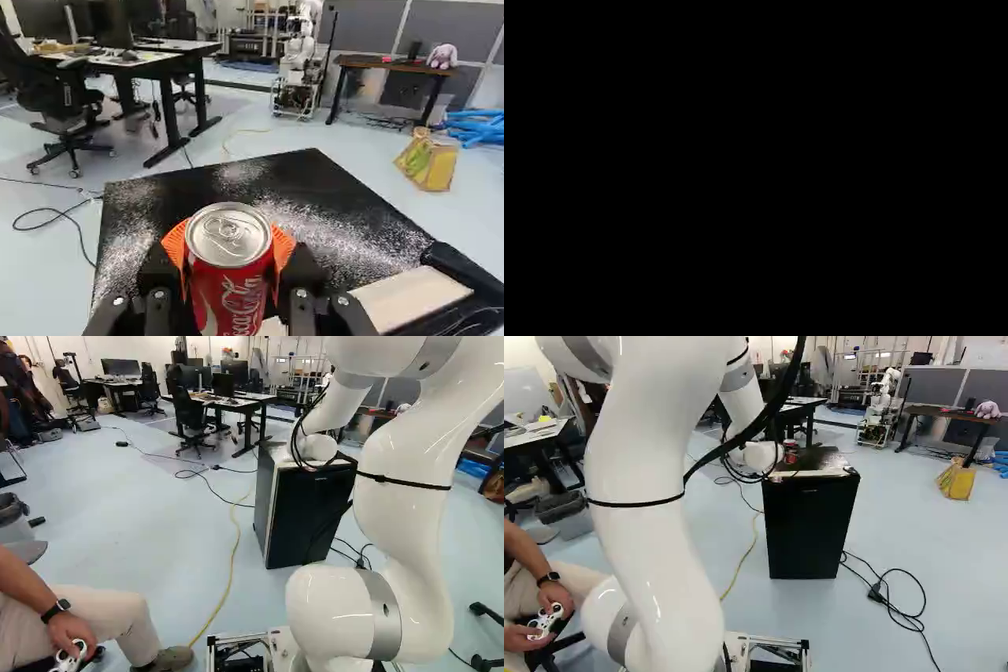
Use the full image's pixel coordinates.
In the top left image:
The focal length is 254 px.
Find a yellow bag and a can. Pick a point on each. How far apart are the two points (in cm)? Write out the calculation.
Yellow bag: at (431, 159), depth: about 179.9 cm
Can: at (229, 293), depth: about 15.6 cm
Gap across the image: about 147.3 cm
Depth gap = 179.9 - 15.6 = 164.3 cm
Distance = sqrt(gap across the image^2 + depth gap^2) = sqrt(147.3^2 + 164.3^2) = 220.7 cm
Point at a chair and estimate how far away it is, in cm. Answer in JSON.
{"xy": [53, 102], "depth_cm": 167.6}
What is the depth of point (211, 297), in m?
0.16
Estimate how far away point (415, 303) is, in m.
0.29
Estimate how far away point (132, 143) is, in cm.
242.6
